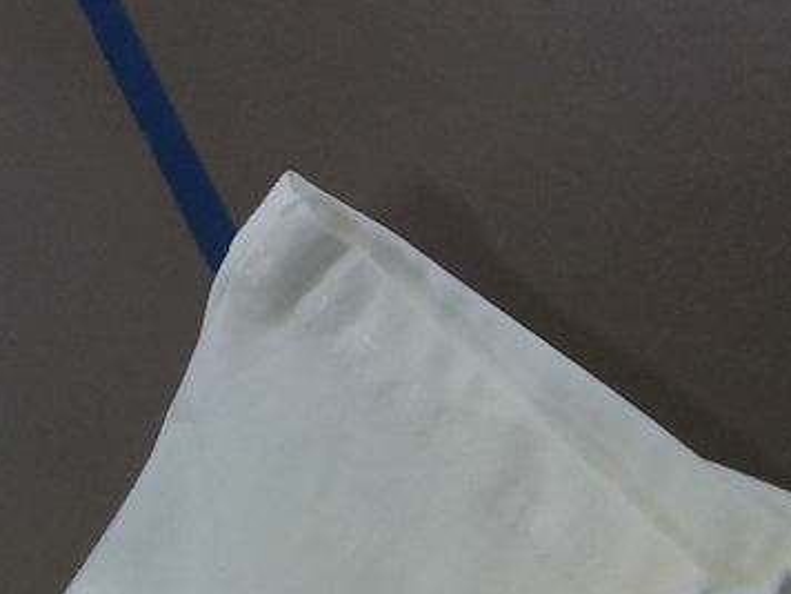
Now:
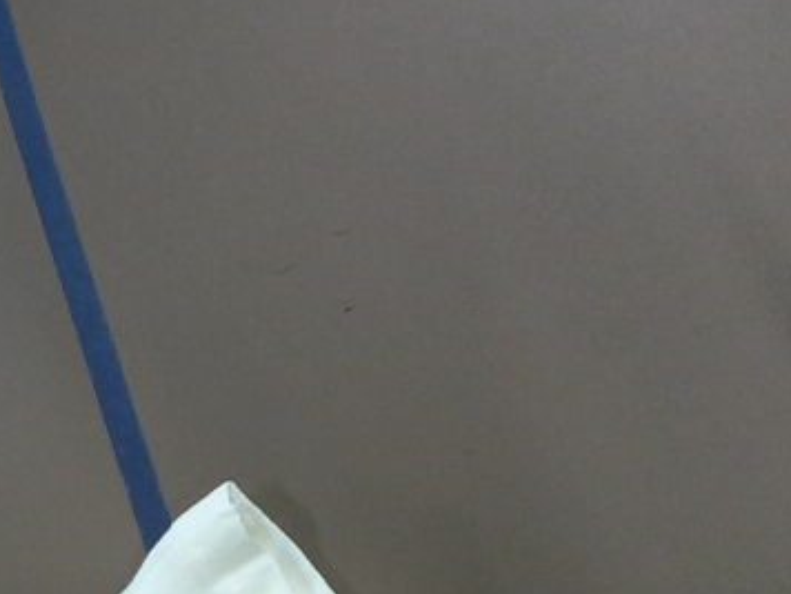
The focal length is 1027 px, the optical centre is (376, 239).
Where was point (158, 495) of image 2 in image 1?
[198, 167]
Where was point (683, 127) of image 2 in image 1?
out of view
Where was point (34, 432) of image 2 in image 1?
[50, 132]
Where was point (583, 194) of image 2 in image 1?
out of view
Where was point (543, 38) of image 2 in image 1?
out of view
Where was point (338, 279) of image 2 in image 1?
out of view
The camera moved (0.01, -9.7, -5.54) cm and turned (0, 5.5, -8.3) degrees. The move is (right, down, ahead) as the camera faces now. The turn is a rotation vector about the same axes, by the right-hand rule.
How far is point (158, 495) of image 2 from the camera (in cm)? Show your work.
In image 1: (198, 167)
Lens distortion: small
Without the rotation = (198, 167) rotated by (0, -5.5, 8.3) degrees = (107, 133)
Disparity in y = 133 - 495 = -362 px
Pixels from centre = 133 - 239 = -106 px
Depth = (focal length * move down - pixels from centre * move ahead) / disparity = (1027 * (-9.7) - (-106) * (-5.54)) / (-362) = (-9961.9 - 587.24) / (-362) = -10549.14 / (-362) = 29.1 cm
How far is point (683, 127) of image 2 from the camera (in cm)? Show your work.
In image 1: out of view, so can't triangulate
Depth by eye ≈ 27.1 cm
